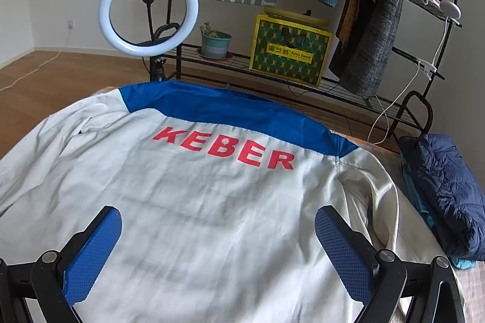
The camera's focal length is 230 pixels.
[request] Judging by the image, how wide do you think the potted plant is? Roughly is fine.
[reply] About 127 millimetres.
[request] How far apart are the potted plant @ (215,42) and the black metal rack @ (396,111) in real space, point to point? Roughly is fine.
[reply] About 1100 millimetres.
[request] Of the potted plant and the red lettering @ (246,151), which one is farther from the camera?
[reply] The potted plant.
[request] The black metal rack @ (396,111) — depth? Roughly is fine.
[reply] About 1059 millimetres.
